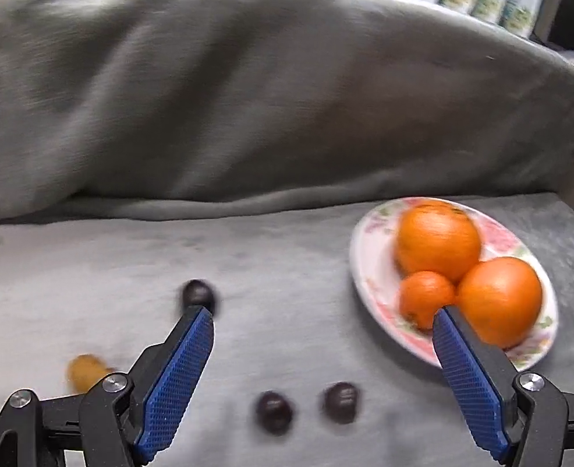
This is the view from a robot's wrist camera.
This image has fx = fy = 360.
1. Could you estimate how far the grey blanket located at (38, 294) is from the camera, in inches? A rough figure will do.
That's 9 in.
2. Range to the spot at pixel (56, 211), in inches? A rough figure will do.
The spot at pixel (56, 211) sits about 11 in away.
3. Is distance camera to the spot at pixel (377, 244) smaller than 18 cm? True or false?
False.
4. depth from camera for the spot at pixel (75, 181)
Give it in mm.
Roughly 254 mm.
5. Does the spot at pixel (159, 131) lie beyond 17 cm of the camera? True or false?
True.
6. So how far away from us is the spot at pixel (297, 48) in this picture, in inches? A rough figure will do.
It's 9 in away.
